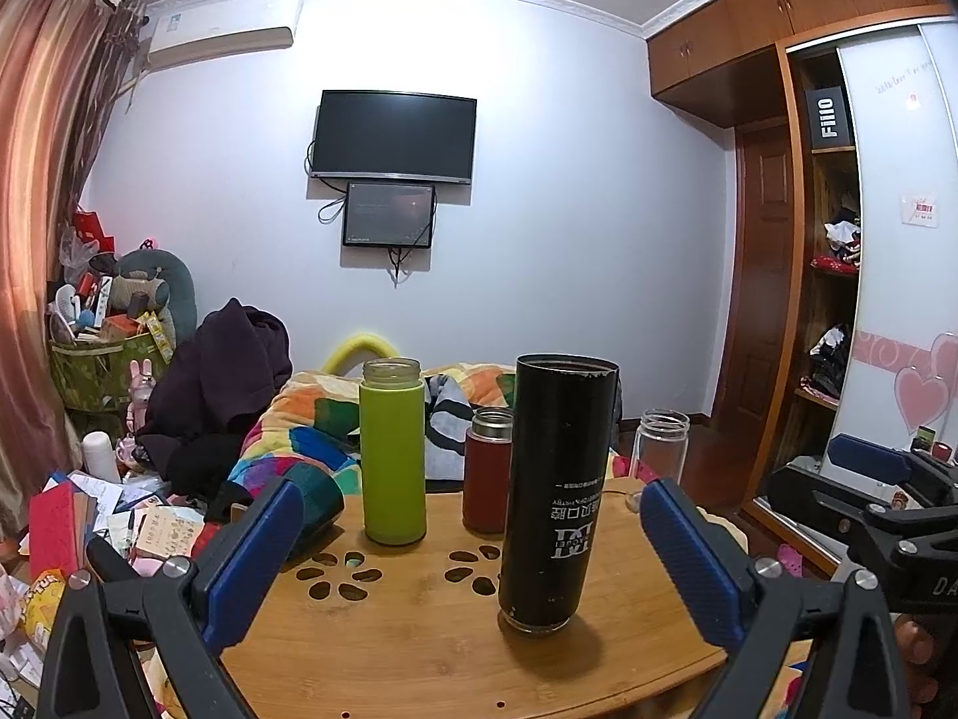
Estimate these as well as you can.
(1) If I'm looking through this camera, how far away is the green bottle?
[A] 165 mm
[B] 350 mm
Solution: [B]
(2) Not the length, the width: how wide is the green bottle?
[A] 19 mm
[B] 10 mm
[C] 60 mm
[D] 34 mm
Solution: [C]
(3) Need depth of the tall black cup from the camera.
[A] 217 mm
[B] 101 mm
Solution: [A]
